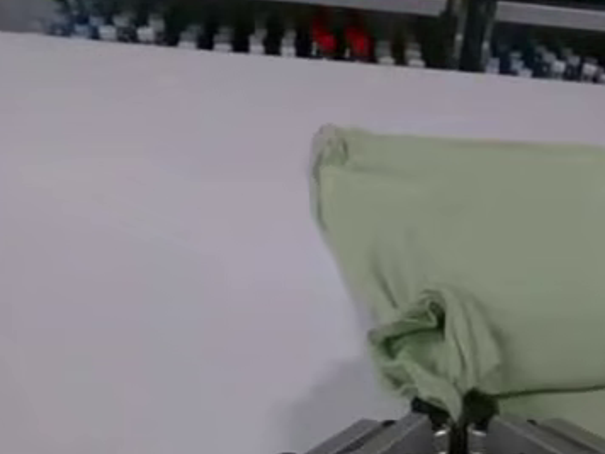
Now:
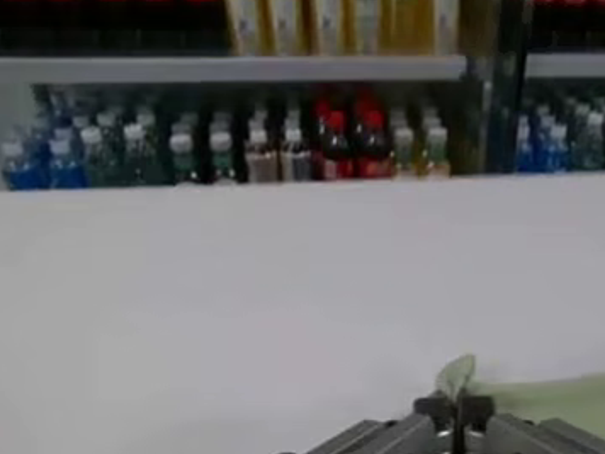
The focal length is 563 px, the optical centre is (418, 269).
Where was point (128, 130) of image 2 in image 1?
[140, 32]
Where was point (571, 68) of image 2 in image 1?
[539, 17]
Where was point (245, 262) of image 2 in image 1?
[241, 95]
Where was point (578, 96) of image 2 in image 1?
[548, 45]
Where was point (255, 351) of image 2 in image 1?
[244, 136]
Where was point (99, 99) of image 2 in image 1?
[114, 3]
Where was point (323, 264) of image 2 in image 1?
[293, 102]
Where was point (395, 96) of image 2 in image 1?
[382, 31]
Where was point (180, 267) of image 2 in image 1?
[198, 93]
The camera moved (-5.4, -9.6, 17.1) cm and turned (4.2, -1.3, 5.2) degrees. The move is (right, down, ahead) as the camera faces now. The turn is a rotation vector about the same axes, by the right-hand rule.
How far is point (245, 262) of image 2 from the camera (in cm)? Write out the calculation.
Match in image 1: (241, 95)
Lens distortion: small
Without the rotation = (241, 95) rotated by (-4.2, 1.3, -5.2) degrees = (245, 156)
Parallax in y = 156 - 262 = -106 px
Pixels from centre = 156 - 269 = -113 px
Depth = (focal length × move down - pixels from centre × move ahead) / parallax = (563 × (-9.6) - (-113) × 17.1) / (-106) = (-5404.8 - (-1932.3)) / (-106) = -3472.5 / (-106) = 32.8 cm
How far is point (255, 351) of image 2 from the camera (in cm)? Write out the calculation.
Match in image 1: (244, 136)
Lens distortion: small
Without the rotation = (244, 136) rotated by (-4.2, 1.3, -5.2) degrees = (251, 195)
Parallax in y = 195 - 351 = -156 px
Pixels from centre = 195 - 269 = -74 px
Depth = (focal length × move down - pixels from centre × move ahead) / parallax = (563 × (-9.6) - (-74) × 17.1) / (-156) = (-5404.8 - (-1265.4)) / (-156) = -4139.4 / (-156) = 26.5 cm
